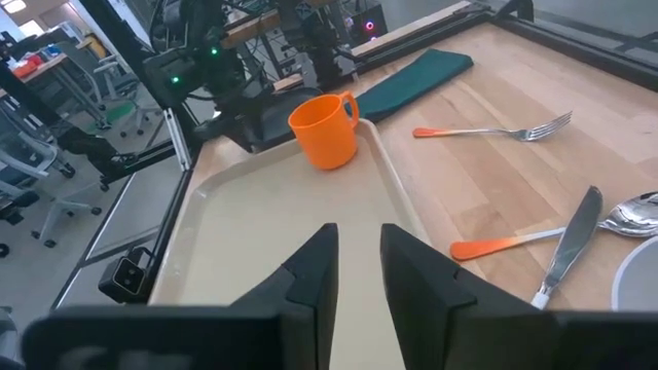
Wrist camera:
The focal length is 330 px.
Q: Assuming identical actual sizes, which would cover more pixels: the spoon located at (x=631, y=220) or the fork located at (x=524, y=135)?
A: the spoon
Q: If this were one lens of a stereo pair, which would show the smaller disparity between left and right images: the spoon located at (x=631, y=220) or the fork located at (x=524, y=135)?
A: the fork
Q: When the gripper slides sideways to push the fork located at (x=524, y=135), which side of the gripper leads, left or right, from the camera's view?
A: right
